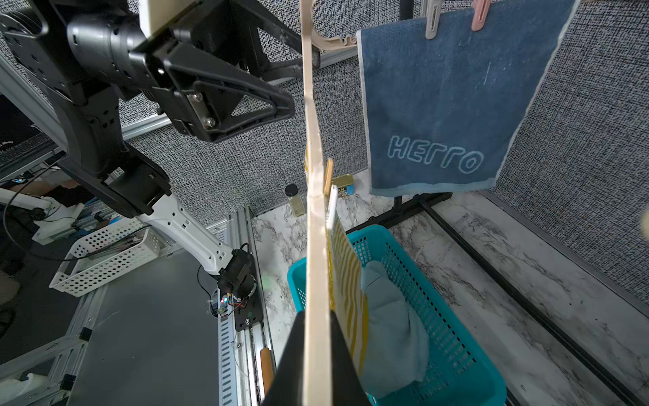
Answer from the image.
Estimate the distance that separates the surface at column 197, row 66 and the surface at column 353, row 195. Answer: 70.1 cm
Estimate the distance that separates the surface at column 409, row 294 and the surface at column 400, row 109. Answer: 37.0 cm
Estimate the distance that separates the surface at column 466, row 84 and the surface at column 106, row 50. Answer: 42.6 cm
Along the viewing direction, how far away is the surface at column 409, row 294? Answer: 50.7 cm
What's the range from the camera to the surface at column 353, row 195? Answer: 81.1 cm
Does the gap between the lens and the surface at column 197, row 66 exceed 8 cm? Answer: yes
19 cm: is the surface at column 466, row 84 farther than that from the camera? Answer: yes
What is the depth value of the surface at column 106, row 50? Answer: 18.3 cm
